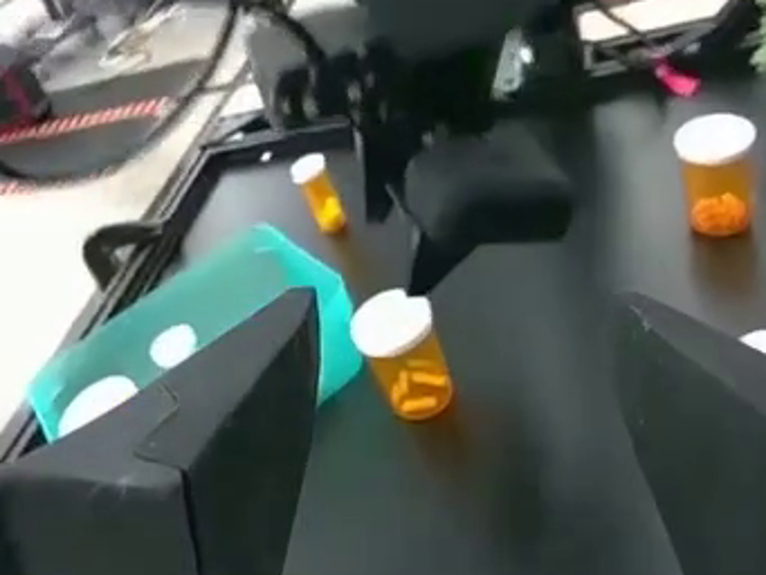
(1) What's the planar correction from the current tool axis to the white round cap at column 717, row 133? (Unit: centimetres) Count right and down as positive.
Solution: [18.1, 6.1]
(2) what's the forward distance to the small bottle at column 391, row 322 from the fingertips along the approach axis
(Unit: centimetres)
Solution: 24.8
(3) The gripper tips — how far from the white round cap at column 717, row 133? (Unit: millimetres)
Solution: 382
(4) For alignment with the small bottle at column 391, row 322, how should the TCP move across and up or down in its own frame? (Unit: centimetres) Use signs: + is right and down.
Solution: [-1.6, 14.4]
